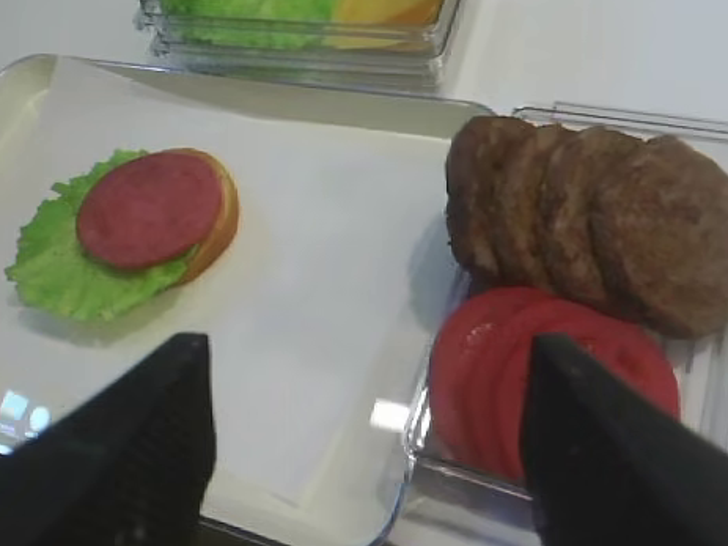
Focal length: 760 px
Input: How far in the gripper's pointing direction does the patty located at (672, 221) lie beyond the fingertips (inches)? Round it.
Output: Around 9 inches forward.
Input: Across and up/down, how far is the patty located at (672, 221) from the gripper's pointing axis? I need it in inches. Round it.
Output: Move the gripper 5 inches to the right and 2 inches down.
